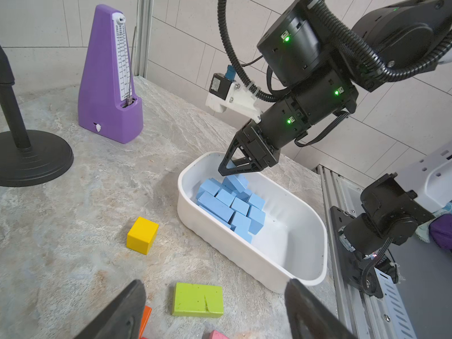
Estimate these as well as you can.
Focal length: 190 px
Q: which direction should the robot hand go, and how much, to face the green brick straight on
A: 0.021 m to the left / 0.131 m down
